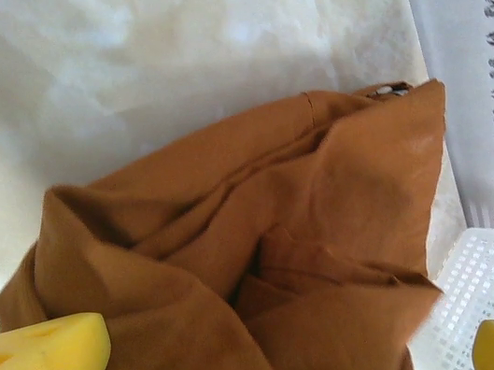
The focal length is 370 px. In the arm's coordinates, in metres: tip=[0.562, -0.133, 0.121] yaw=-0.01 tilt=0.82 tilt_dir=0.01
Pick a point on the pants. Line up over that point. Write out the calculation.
Pants: pixel (277, 245)
Spot straight below the gripper: (181, 256)
Gap right in the image ~ 0.042 m
Gap up in the image ~ -0.012 m, ignoring height (the point only appears above the landing spot because of the viewpoint)
Image right, in the arm's axes = (cos(yaw), sin(yaw)) = (cos(-0.01), sin(-0.01)) = (1.000, -0.010)
Image up, in the arm's axes = (-sin(yaw), cos(yaw)) = (0.010, 1.000)
Move = gap right * image right + gap up * image up = 0.042 * (1.000, -0.010) + (-0.012) * (0.010, 1.000) = (0.042, -0.012) m
New position = tip + move = (0.562, -0.133) + (0.042, -0.012) = (0.604, -0.145) m
Length of the move = sqrt(0.042**2 + (-0.012)**2) = 0.044 m
Lined up to begin with (within 0.02 m)? 0.044 >= 0.02, so no
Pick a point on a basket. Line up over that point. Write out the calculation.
Basket: pixel (482, 292)
Spot straight below the gripper: (181, 256)
Gap right in the image ~ 0.347 m
Gap up in the image ~ -0.204 m
Image right, in the arm's axes = (cos(yaw), sin(yaw)) = (cos(-0.01), sin(-0.01)) = (1.000, -0.010)
Image up, in the arm's axes = (-sin(yaw), cos(yaw)) = (0.010, 1.000)
Move = gap right * image right + gap up * image up = 0.347 * (1.000, -0.010) + (-0.204) * (0.010, 1.000) = (0.345, -0.207) m
New position = tip + move = (0.562, -0.133) + (0.345, -0.207) = (0.907, -0.340) m
Length of the move = sqrt(0.345**2 + (-0.207)**2) = 0.402 m
Lined up to begin with (within 0.02 m)? 0.402 >= 0.02, so no
